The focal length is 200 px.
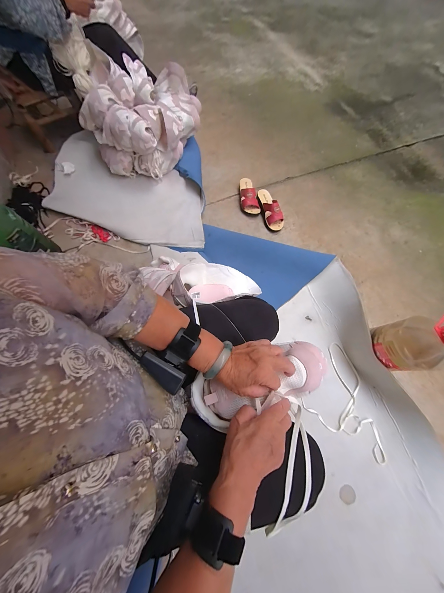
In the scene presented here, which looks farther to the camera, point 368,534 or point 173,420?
point 368,534

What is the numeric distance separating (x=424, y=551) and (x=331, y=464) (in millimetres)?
332

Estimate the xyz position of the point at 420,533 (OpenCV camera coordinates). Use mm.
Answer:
(602, 715, 616)

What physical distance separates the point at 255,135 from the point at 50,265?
136.7cm

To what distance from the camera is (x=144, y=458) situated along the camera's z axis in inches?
7.83

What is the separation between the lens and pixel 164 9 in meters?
1.611

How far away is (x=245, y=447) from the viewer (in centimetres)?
26.0

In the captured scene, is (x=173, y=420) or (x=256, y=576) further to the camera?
(x=256, y=576)

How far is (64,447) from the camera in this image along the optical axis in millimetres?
163

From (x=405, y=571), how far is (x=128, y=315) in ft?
3.409

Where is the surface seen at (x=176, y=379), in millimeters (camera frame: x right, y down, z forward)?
(-64, 117, 286)

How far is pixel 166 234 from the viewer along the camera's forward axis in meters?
0.922

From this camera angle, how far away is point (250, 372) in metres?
0.291

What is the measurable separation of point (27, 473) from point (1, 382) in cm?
6.6

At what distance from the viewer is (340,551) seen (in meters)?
0.583

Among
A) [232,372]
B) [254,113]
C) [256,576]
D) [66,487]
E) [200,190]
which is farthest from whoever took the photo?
[254,113]

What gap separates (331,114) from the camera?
4.139ft

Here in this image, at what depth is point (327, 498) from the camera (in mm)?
632

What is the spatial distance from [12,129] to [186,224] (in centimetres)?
117.3

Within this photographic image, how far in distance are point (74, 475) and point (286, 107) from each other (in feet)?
5.872

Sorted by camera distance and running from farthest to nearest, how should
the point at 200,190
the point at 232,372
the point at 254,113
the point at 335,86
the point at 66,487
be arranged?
the point at 335,86, the point at 254,113, the point at 200,190, the point at 232,372, the point at 66,487

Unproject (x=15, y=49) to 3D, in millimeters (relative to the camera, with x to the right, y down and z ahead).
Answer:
(-766, -915, 756)

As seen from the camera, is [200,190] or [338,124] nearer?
[200,190]
